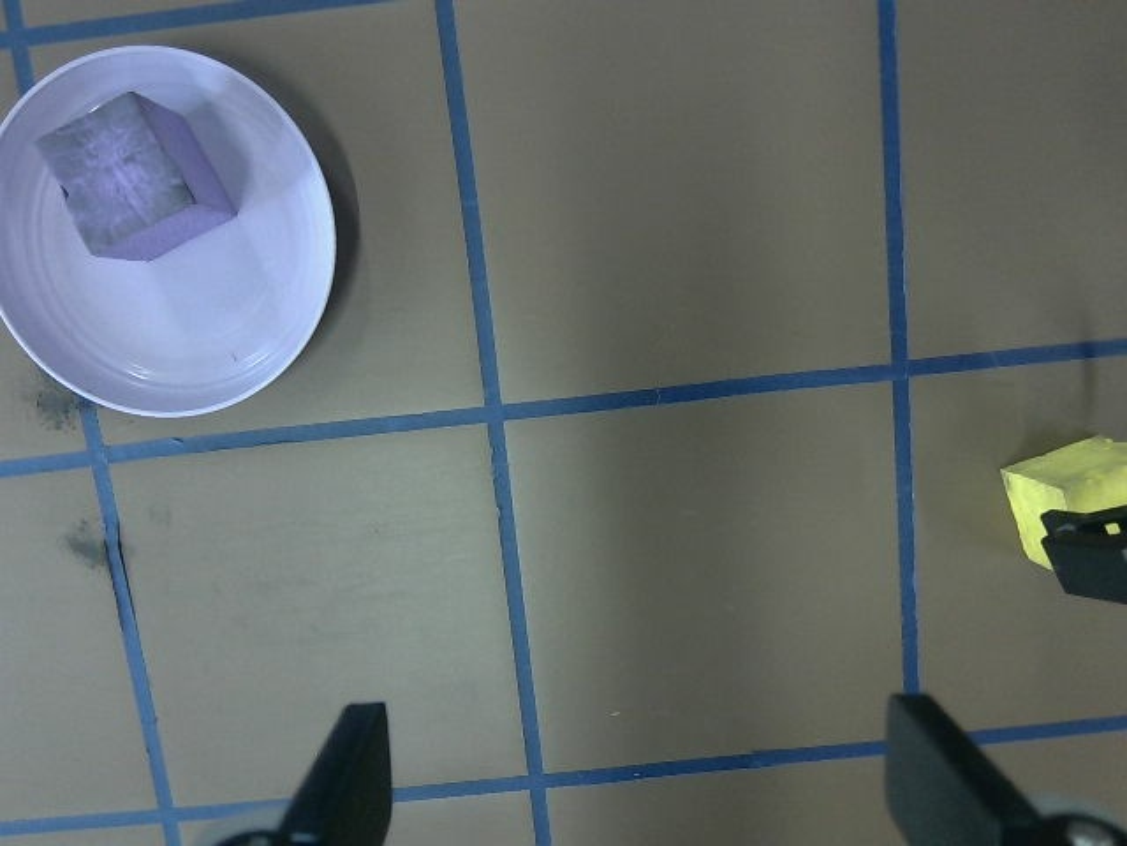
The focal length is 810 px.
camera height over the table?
Around 48.2 cm
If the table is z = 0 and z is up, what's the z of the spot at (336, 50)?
Around 0.0 cm
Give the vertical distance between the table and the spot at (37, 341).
Around 2.1 cm
